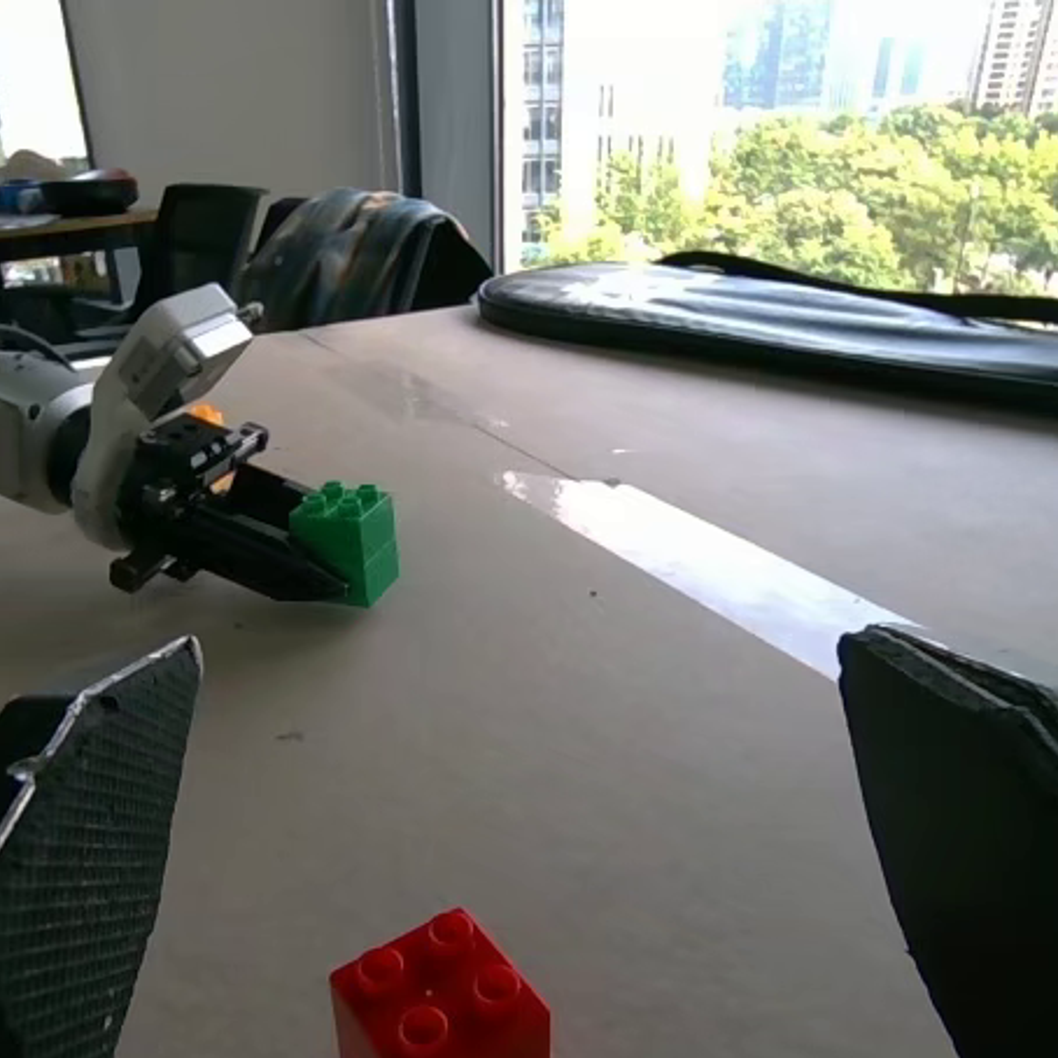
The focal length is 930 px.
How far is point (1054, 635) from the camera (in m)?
0.338
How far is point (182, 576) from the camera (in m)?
0.384
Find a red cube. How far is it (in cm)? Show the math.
Location: (443, 1026)
Edges: (334, 1013), (548, 1013)
Size in the image = 548 - 334 = 214 px
Physical size ≈ 4.1 cm
Depth = focal length * physical size / size in the image = 930 * 4.1 / 214 = 17.8 cm
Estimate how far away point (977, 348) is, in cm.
58.1
